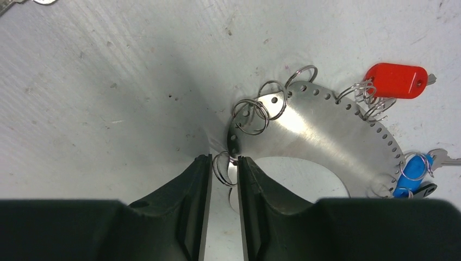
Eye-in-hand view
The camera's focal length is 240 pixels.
Q: Suppose the arm on whichever side of the frame is closer handles the separate silver key at pixel column 439, row 154. Is that the right-side arm?
A: yes
Q: If you covered the half of the photo that does show the red tag at pixel column 399, row 80, which half would stay visible, left or right?
A: left
Q: Sliding a ruler held flat across the picture from its top edge downward, which of the separate silver key at pixel column 439, row 154 or the red tag at pixel column 399, row 80 does the ruler reach first?
A: the red tag
